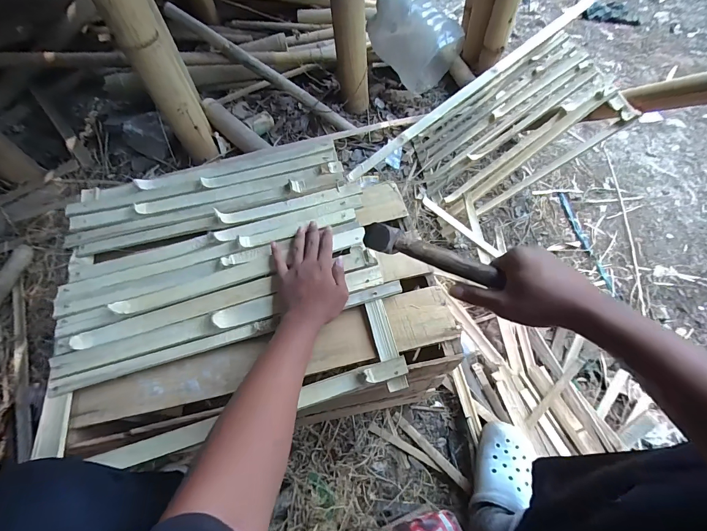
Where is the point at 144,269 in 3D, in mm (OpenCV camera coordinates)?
(-340, 6, 557)

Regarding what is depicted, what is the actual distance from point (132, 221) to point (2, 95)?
1079 millimetres

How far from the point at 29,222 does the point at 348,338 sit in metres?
1.01

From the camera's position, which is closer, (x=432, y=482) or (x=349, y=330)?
(x=349, y=330)

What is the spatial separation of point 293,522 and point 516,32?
2011mm

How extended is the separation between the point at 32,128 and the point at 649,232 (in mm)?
1978

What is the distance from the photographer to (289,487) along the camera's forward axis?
67.4 centimetres

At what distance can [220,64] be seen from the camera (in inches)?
42.62

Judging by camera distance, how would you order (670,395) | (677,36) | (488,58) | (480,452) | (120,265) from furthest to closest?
(677,36) > (488,58) > (480,452) > (120,265) > (670,395)

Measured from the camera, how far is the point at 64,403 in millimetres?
467

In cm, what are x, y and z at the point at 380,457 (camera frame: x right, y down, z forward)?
(5.9, 42.1, 75.0)

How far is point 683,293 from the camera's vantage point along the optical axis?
0.93 meters

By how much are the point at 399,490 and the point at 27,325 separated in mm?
982

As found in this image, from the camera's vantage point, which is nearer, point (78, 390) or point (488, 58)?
point (78, 390)

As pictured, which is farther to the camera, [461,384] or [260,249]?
[461,384]

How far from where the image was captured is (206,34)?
3.417 ft

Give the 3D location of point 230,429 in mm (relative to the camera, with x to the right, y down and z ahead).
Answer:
(-114, 152, 316)

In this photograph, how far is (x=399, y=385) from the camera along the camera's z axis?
479 mm

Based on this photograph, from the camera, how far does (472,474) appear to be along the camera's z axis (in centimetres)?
71.6

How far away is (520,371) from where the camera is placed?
2.577 ft

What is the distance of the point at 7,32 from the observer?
41.08 inches

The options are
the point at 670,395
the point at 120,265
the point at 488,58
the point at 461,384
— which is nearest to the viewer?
the point at 670,395

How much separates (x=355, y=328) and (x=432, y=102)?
42.35 inches
